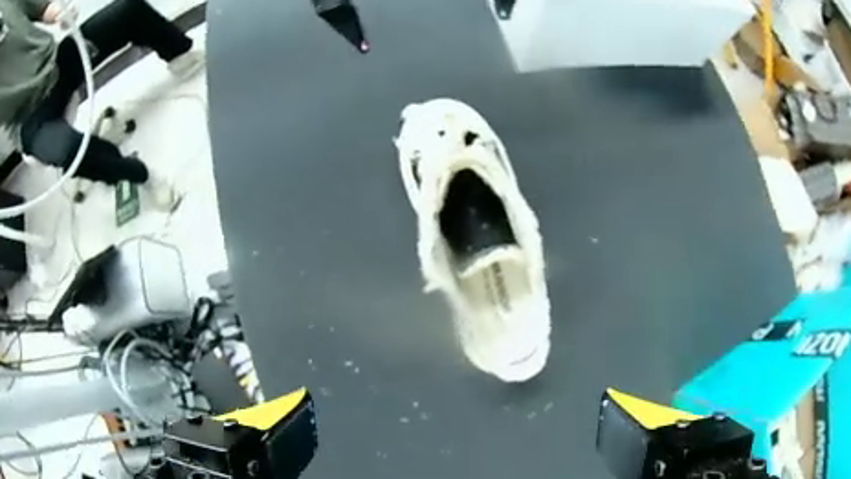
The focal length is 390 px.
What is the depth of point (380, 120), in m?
0.383
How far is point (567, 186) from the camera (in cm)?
38.9
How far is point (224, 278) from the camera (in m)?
0.912
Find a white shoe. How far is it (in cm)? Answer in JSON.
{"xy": [481, 248], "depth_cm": 29.9}
